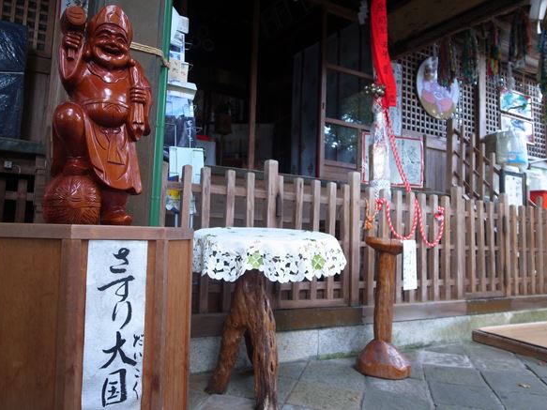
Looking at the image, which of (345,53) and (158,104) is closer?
(158,104)

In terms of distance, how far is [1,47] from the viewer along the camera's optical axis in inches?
141

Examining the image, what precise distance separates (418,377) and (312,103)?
5.37m

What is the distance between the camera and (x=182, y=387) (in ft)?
5.61

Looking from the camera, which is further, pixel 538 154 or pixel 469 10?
pixel 538 154

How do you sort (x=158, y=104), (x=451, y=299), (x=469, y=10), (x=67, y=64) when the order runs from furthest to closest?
(x=469, y=10), (x=451, y=299), (x=158, y=104), (x=67, y=64)

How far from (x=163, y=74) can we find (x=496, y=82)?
28.3 feet

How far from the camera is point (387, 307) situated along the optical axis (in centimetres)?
315

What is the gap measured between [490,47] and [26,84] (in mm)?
7505

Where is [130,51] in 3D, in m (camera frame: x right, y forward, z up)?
(-0.94, 2.42, 1.01)

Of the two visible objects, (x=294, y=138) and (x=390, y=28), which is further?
(x=294, y=138)

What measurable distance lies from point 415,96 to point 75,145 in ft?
24.1

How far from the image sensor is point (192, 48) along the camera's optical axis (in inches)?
312

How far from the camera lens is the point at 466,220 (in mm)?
4400

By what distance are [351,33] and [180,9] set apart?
3288 mm

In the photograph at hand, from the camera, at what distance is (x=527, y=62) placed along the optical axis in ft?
28.4

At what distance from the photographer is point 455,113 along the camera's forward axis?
8070mm

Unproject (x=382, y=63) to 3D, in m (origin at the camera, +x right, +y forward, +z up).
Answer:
(1.53, 5.19, 2.00)

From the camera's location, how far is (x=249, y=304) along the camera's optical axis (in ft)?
7.83

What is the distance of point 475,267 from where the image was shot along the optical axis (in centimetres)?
443

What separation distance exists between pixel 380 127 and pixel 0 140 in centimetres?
454

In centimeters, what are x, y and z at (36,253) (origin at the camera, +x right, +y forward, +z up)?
(-92, 142, -19)

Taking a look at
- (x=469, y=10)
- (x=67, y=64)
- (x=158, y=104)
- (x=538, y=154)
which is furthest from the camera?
(x=538, y=154)
